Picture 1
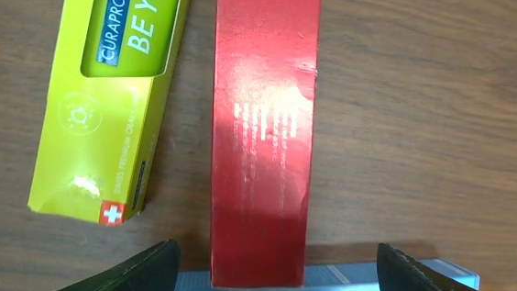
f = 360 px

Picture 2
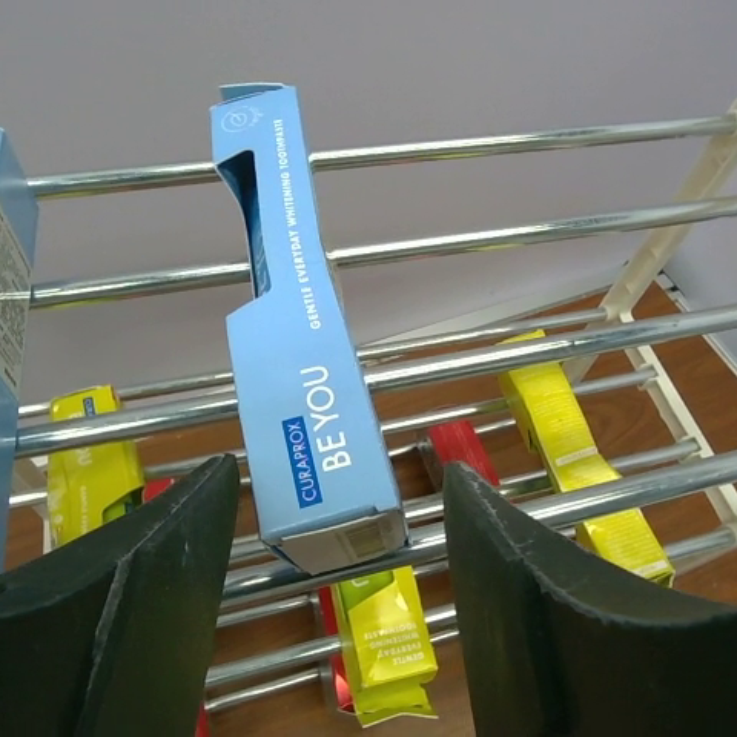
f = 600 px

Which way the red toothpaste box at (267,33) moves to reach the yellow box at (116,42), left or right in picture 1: left.
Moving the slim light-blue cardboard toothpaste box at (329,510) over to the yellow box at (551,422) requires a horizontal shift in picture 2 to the right.
